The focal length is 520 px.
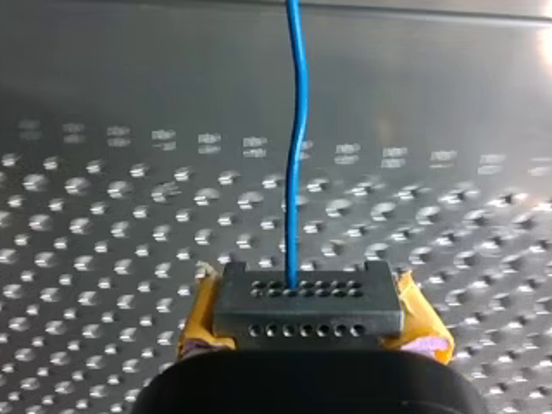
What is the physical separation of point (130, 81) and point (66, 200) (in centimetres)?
6.7

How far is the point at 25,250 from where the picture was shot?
0.260 meters

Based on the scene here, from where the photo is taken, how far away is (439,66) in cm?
20.2

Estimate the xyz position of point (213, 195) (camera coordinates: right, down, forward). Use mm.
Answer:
(-28, -5, 236)

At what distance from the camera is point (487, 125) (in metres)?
0.209

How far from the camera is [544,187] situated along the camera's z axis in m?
0.215

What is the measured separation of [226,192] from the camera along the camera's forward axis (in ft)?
0.770

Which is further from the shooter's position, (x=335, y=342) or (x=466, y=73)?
(x=466, y=73)

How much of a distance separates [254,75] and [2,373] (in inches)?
8.65

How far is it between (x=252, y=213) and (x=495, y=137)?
109 mm

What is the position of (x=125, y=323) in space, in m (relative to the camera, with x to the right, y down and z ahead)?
(-0.078, 0.060, 0.270)

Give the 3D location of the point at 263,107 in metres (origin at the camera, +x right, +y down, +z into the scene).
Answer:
(-0.005, -0.041, 0.218)

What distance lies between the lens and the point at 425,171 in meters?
0.219

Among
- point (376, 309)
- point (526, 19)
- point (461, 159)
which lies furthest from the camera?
point (461, 159)

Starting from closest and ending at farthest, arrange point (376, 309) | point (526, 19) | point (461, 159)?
point (376, 309)
point (526, 19)
point (461, 159)

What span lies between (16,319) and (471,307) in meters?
0.233

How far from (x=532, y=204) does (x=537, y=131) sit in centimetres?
3.2

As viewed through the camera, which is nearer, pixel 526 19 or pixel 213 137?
pixel 526 19

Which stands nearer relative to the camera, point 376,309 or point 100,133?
point 376,309

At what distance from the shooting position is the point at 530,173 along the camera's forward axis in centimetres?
21.4

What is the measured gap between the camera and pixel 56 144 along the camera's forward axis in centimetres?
23.6

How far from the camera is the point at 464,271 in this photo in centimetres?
23.5

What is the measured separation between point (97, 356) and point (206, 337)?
0.193m
